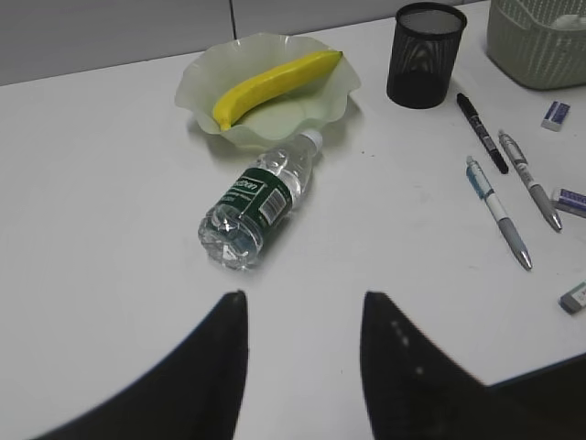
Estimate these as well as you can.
1. In which direction, right or left, would the eraser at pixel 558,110 travel across the frame if it were brought toward the middle?
left
2. Suppose the bottle at pixel 234,228 stays put and the eraser is blown away from it. Would the eraser drift to the right in the photo?
yes
3. If the basket at pixel 542,57 were dragged vertically to the bottom of the photo, would the bottom-right quarter contain it?
yes
4. Going by the picture, should the basket at pixel 542,57 be shifted right or left to make it less off-centre?
left
